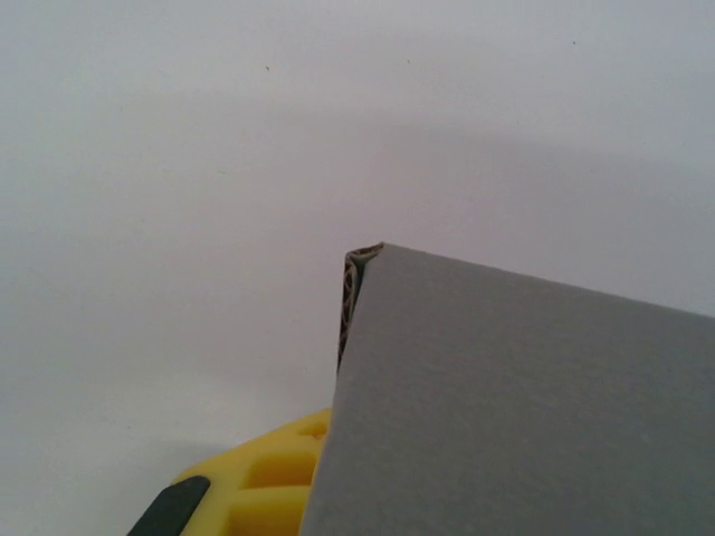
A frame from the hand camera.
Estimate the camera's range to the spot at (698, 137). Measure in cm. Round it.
Its depth is about 27 centimeters.

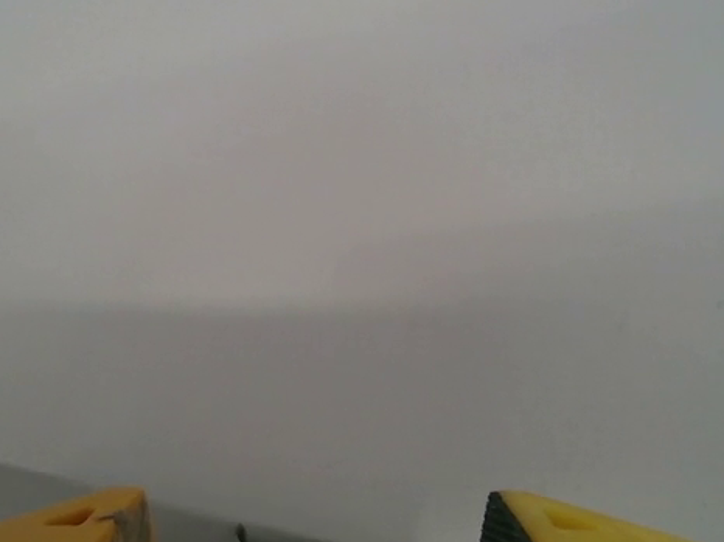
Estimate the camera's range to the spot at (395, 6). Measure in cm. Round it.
Its depth is about 28 centimeters.

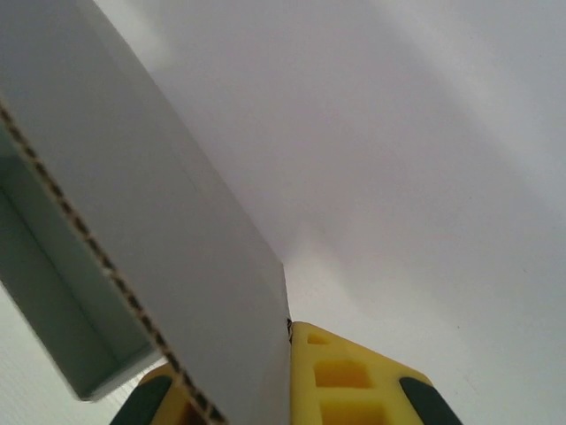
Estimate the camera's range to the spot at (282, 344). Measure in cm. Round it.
Its depth is about 8 centimeters.

